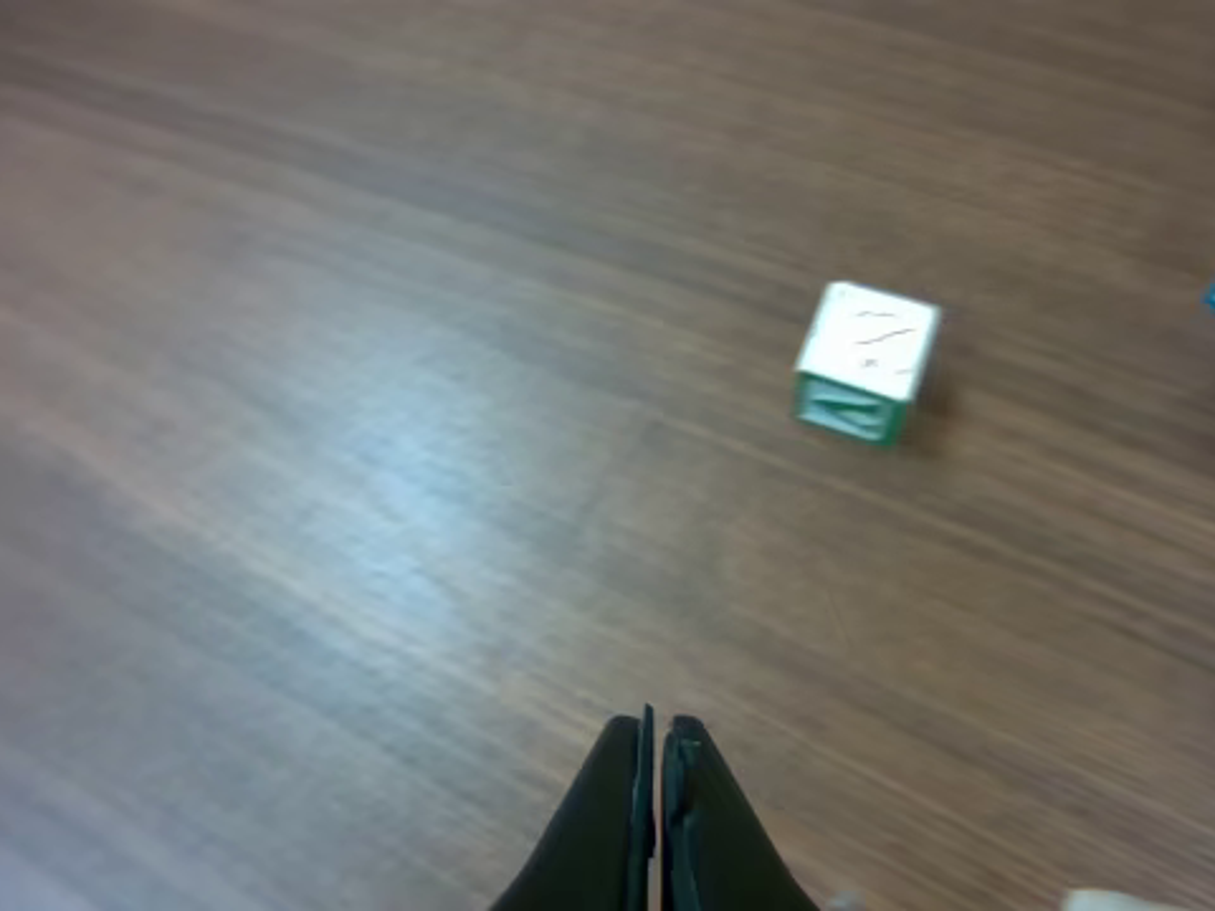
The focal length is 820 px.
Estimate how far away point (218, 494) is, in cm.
25.2
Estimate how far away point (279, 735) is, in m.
0.221
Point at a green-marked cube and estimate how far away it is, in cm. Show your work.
Pixel: (869, 345)
Edge pixels: (839, 432), (885, 295)
Size in pixels = √((885 − 839)² + (432 − 295)²) = 145 px
True size ≈ 4.0 cm
Depth = focal length × true size ÷ size in pixels = 820 × 4.0 ÷ 145 = 22.6 cm
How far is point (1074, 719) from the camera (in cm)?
20.6
